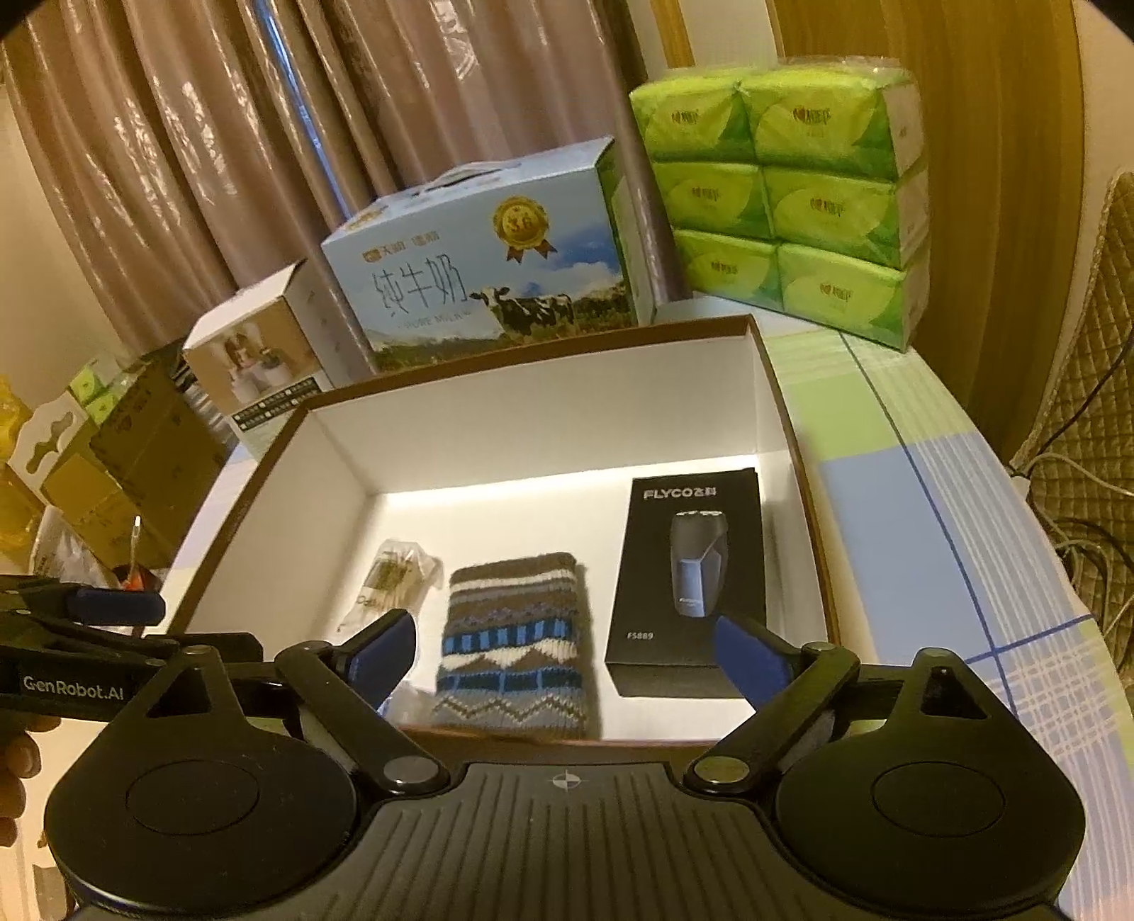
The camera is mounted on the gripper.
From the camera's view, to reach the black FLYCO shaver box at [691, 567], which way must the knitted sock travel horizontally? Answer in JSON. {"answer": "right"}
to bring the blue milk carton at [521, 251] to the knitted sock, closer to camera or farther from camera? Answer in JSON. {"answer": "closer"}
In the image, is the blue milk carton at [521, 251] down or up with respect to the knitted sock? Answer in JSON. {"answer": "up"}
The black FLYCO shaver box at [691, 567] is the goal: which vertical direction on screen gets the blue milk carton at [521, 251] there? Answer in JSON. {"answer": "down"}
